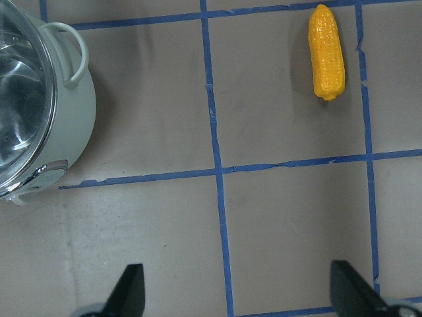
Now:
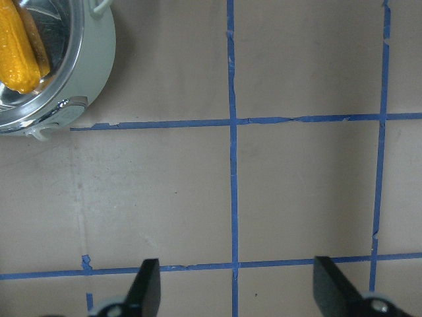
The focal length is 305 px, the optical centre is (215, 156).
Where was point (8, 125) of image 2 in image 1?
out of view
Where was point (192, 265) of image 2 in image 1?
out of view
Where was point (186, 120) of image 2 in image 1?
[172, 172]
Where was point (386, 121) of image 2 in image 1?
[373, 161]
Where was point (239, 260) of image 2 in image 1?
[235, 314]
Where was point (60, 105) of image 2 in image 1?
[38, 170]
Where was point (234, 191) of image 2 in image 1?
[224, 240]
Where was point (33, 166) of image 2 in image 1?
[23, 227]
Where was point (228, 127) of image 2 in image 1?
[214, 176]
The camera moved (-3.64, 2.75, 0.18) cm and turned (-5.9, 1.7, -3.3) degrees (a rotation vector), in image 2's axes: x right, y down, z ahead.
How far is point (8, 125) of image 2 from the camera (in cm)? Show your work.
In image 1: out of view, so can't triangulate
Depth by eye: about 33.1 cm
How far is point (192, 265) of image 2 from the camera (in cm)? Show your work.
In image 1: out of view, so can't triangulate
Depth by eye: about 50.5 cm
